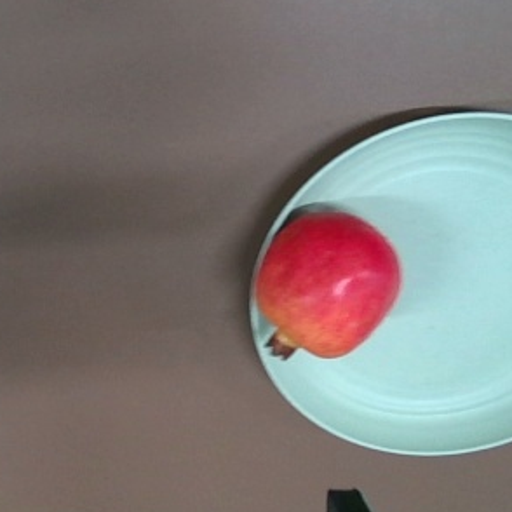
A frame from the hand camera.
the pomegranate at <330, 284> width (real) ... 7.5 centimeters
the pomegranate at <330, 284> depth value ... 33.9 centimeters
